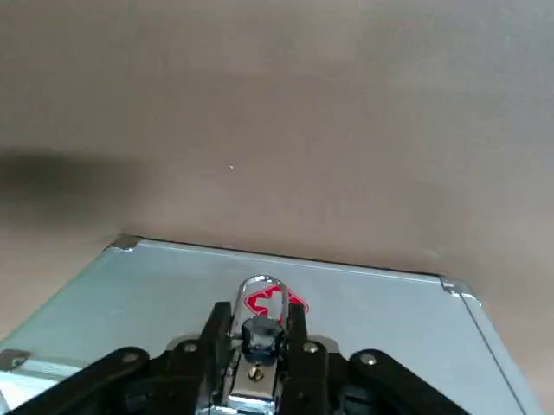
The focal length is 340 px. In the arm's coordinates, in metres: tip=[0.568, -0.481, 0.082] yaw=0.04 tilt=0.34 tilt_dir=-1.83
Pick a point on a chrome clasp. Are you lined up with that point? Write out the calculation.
Chrome clasp: at (260, 303)
Spot straight below the gripper: (260, 321)
Error right in the picture ≈ -0.004 m
Error up in the picture ≈ -0.010 m, ignoring height (the point only appears above the landing spot because of the viewpoint)
Picture right, in the arm's axes = (cos(yaw), sin(yaw)) = (cos(0.04), sin(0.04)) = (0.999, 0.040)
Picture up, in the arm's axes = (-sin(yaw), cos(yaw)) = (-0.040, 0.999)
Move = error right × picture right + error up × picture up = -0.004 × (0.999, 0.040) + (-0.010) × (-0.040, 0.999) = (-0.004, -0.010) m
Goal = tip + move = (0.568, -0.481) + (-0.004, -0.010) = (0.564, -0.491) m
Length of the move = √((-0.004)² + (-0.010)²) = 0.011 m
Lined up (within 0.02 m)? 0.011 < 0.02, so yes
